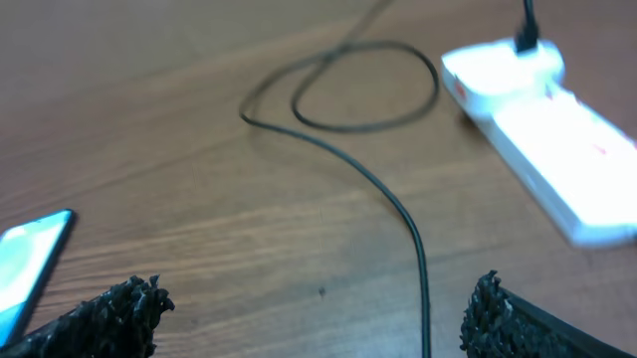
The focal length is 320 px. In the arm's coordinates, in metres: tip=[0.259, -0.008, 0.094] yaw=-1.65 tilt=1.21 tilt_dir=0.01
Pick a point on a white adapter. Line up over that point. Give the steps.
White adapter: pixel (569, 154)
Where the gripper would land: below the picture
Offset right in the picture ≈ 0.147 m
Offset up in the picture ≈ 0.113 m
Picture right, in the arm's axes = (cos(yaw), sin(yaw)) = (cos(-1.65), sin(-1.65)) = (-0.079, -0.997)
Picture up, in the arm's axes = (-sin(yaw), cos(yaw)) = (0.997, -0.079)
Move = offset right × picture right + offset up × picture up = 0.147 × (-0.079, -0.997) + 0.113 × (0.997, -0.079) = (0.101, -0.155) m
Goal = tip + move = (0.259, -0.008) + (0.101, -0.155) = (0.360, -0.163) m
Distance to move = √(0.101² + (-0.155)²) = 0.185 m
Lined up already (within 0.02 m)? 0.185 ≥ 0.02, so no
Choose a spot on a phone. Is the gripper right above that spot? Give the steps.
Phone: pixel (32, 242)
Where the gripper would land: below the picture
Offset right in the picture ≈ -0.299 m
Offset up in the picture ≈ 0.123 m
Picture right, in the arm's axes = (cos(yaw), sin(yaw)) = (cos(-1.65), sin(-1.65)) = (-0.079, -0.997)
Picture up, in the arm's axes = (-sin(yaw), cos(yaw)) = (0.997, -0.079)
Move = offset right × picture right + offset up × picture up = -0.299 × (-0.079, -0.997) + 0.123 × (0.997, -0.079) = (0.146, 0.288) m
Goal = tip + move = (0.259, -0.008) + (0.146, 0.288) = (0.405, 0.280) m
Distance to move = √(0.146² + 0.288²) = 0.323 m
Lined up (within 0.02 m)? 0.323 ≥ 0.02, so no
